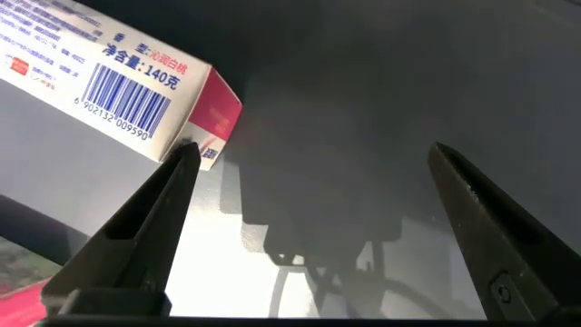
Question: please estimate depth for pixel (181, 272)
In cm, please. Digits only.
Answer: 17

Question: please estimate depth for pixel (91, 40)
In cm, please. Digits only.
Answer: 11

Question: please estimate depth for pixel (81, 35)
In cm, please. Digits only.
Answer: 11

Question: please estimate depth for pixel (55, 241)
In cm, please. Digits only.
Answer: 17

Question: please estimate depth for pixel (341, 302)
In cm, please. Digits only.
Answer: 17

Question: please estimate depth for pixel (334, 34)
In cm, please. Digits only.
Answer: 17

